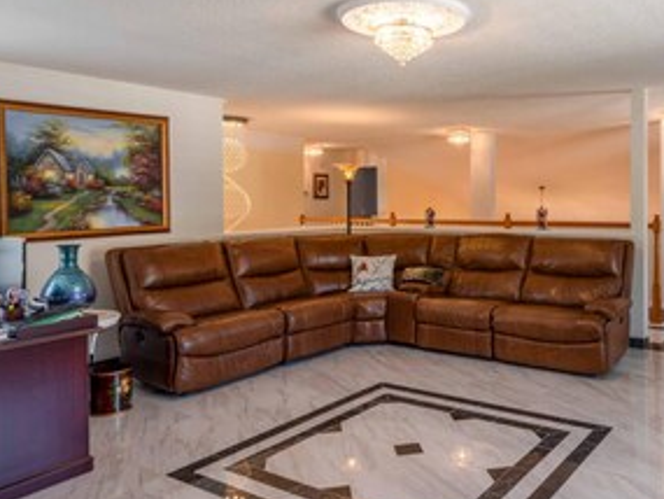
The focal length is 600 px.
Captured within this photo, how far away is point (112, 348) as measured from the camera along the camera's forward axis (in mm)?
5488

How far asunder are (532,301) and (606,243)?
816mm

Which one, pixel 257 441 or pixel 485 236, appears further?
pixel 485 236

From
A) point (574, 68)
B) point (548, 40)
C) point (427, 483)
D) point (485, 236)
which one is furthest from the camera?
point (485, 236)

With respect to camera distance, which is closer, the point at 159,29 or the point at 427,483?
the point at 427,483

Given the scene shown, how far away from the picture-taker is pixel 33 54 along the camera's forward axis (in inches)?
172

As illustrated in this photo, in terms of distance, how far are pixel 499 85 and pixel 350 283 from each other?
2334mm

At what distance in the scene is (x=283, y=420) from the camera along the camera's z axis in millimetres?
3890

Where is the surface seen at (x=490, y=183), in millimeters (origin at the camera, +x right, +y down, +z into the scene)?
(2339, -965, 8411)

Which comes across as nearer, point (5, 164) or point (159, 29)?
point (159, 29)

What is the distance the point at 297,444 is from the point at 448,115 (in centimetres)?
477

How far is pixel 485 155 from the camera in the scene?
8.39 metres

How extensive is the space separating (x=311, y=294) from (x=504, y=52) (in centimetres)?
294

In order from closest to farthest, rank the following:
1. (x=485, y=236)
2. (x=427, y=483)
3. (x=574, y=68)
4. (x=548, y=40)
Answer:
(x=427, y=483), (x=548, y=40), (x=574, y=68), (x=485, y=236)

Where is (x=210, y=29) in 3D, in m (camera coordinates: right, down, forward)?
(-0.65, -1.27, 3.56)

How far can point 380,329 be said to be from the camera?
5.62 meters

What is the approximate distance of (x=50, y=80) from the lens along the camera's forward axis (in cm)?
493

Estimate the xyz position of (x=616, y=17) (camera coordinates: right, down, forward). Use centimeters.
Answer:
(155, -126, 298)

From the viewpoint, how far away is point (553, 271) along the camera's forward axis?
509 cm

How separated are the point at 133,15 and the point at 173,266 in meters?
2.24

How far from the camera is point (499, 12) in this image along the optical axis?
2.99m

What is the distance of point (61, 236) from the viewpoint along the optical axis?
508cm

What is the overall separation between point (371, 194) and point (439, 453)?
3.89 m
